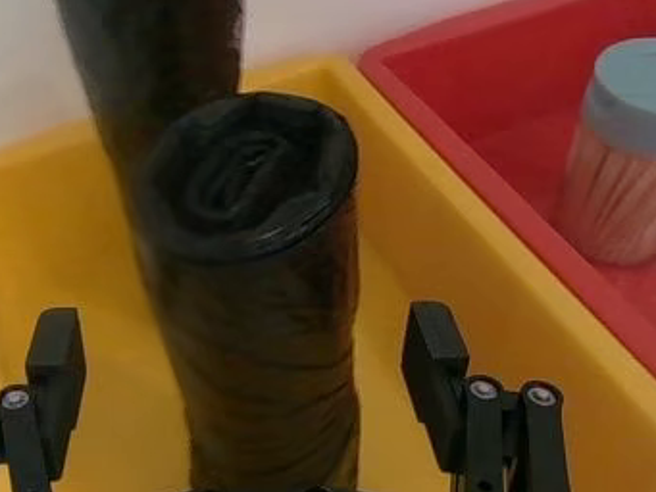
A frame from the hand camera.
[request] What is the depth value of the garbage bag at (256, 285)?
[reply] 134 mm
[request] the spot at pixel (224, 402) further than 250 mm from cam
[reply] no
[request] Find the distance between the spot at pixel (62, 198) and the camera.
[reply] 302 mm
[request] How far apart are the garbage bag at (256, 285) and the spot at pixel (324, 391) in real space, point to point?
[reply] 45 mm
[request] Where along the depth axis is the spot at pixel (258, 369), counting from the camera?
[reply] 153 mm
